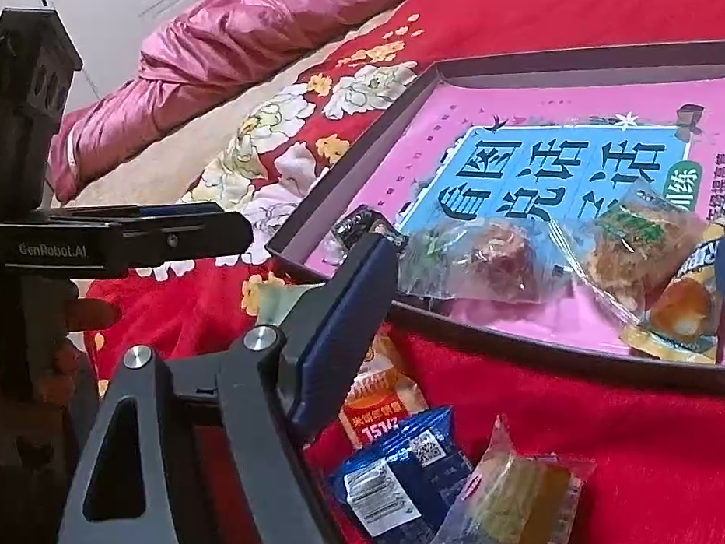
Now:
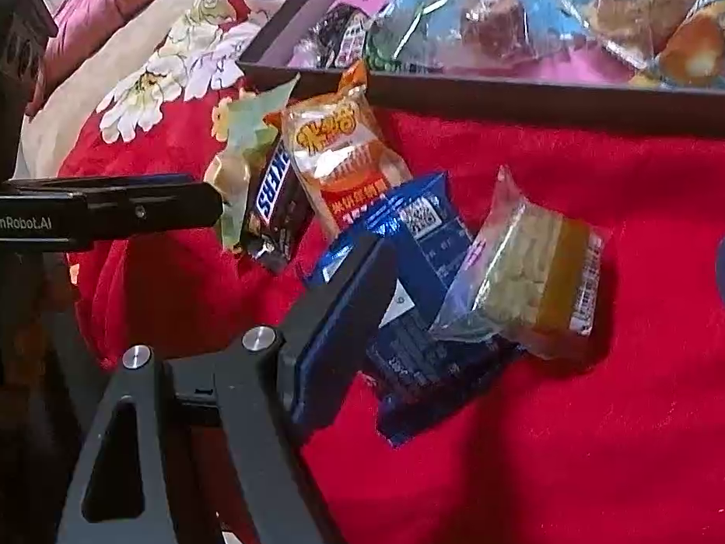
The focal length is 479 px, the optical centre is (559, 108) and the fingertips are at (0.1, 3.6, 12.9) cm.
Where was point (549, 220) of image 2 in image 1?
[534, 470]
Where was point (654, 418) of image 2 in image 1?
out of view
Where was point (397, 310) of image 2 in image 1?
[405, 518]
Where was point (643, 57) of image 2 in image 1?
[635, 310]
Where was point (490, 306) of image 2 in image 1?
[480, 532]
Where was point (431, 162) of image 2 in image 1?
[440, 387]
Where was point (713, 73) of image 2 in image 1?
[697, 333]
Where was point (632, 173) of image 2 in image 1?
[616, 422]
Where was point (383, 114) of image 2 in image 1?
[400, 336]
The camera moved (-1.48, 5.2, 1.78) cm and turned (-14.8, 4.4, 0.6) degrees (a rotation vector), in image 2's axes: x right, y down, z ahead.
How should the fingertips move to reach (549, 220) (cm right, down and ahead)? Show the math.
Match in image 1: (534, 470)
Lens distortion: too large to triangulate
Depth by eye ≈ 13.2 cm
Right of the camera = (x − centre x) × depth / focal length = (549 − 559) × 13.2 / 479 = -0.3 cm
Down from the camera = (y − centre y) × depth / focal length = (220 − 108) × 13.2 / 479 = 3.1 cm
Offset = (right, down, depth) − fingertips = (-0.3, 3.1, 13.2) − (0.1, 3.6, 12.9) = (-0.4, -0.5, 0.3) cm
Would the fingertips close on that exact spot? yes
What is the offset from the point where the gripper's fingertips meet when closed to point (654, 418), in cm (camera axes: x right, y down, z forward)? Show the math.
Match in image 1: out of view, so can't triangulate
Depth by eye ≈ 11.0 cm
Right of the camera ≈ 2.6 cm
Down from the camera ≈ 8.5 cm
Offset = (right, down, depth) − fingertips = (2.6, 8.5, 11.0) − (0.1, 3.6, 12.9) = (2.5, 4.9, -1.9) cm
Would the fingertips close on that exact spot? no
